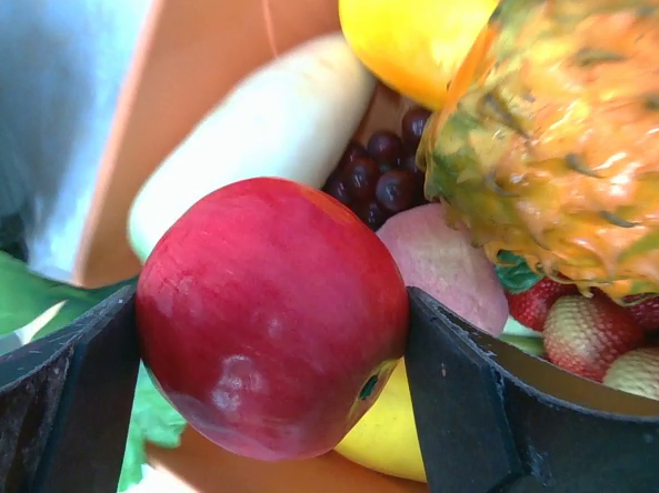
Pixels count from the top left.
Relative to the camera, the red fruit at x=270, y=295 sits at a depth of 11 cm.
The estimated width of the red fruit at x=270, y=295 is 7 cm.
